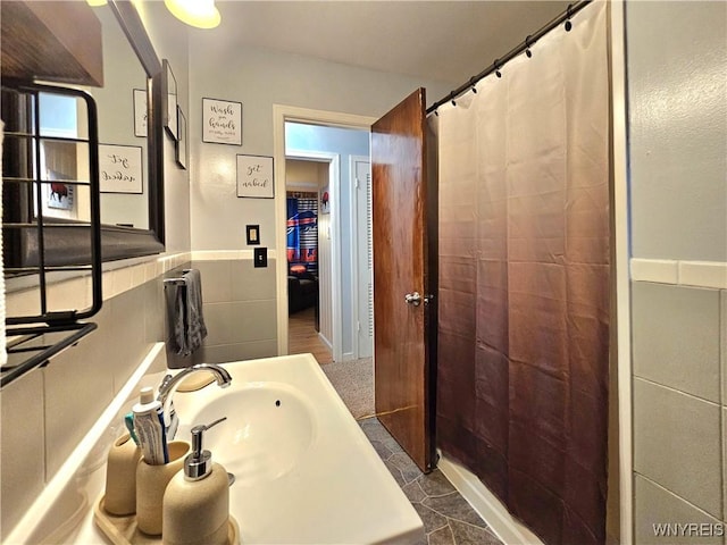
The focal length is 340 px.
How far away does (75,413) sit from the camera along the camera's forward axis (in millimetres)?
490

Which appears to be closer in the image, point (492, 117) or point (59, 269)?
point (59, 269)

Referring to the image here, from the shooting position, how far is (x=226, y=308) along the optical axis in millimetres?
1913

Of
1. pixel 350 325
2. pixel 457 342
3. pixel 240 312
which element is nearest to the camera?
pixel 457 342

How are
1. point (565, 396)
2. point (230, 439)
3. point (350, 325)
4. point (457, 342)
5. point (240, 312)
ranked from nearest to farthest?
1. point (230, 439)
2. point (565, 396)
3. point (457, 342)
4. point (240, 312)
5. point (350, 325)

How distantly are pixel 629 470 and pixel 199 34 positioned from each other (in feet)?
8.34

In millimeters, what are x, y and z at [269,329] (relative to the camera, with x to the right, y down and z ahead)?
(-551, 337, 2004)

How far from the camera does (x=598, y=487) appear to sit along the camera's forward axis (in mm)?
1023

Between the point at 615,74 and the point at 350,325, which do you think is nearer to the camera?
the point at 615,74

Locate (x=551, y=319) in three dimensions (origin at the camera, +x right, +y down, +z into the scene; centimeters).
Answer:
(64, 16, 116)

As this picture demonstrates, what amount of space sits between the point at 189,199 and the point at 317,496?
1.68 meters

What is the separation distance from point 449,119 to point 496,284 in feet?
2.75

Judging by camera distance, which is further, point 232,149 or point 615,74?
point 232,149

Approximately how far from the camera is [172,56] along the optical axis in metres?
1.40

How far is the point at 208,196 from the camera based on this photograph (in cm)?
186

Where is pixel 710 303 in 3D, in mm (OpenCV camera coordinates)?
(796, 72, 782)

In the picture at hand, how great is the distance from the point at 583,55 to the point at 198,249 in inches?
72.2

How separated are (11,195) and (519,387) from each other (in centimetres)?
142

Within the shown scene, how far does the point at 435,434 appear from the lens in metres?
1.84

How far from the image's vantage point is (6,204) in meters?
0.35

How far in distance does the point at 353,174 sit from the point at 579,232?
245 cm

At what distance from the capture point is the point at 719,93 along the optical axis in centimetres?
76

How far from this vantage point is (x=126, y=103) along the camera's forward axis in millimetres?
768
